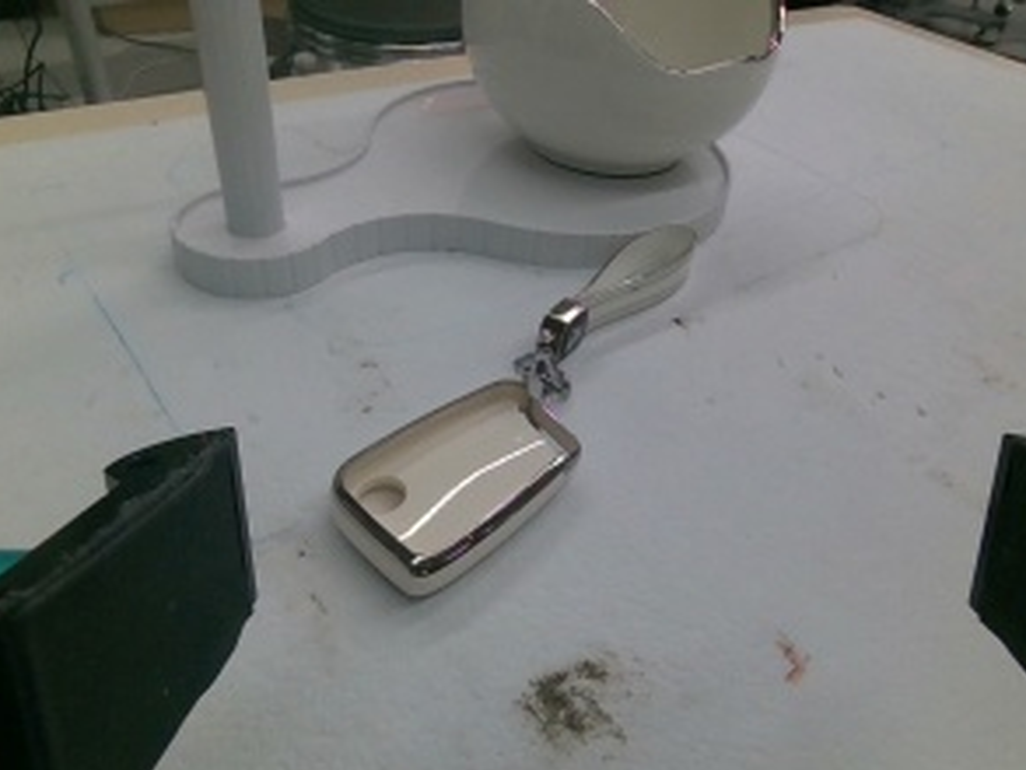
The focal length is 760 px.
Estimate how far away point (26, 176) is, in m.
0.315
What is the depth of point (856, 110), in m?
0.482
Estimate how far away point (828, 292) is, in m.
0.312
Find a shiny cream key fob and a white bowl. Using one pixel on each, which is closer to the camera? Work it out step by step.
Shiny cream key fob: pixel (446, 484), depth: about 19.9 cm
White bowl: pixel (621, 78), depth: about 28.4 cm
Depths: 19.9 < 28.4
Answer: shiny cream key fob
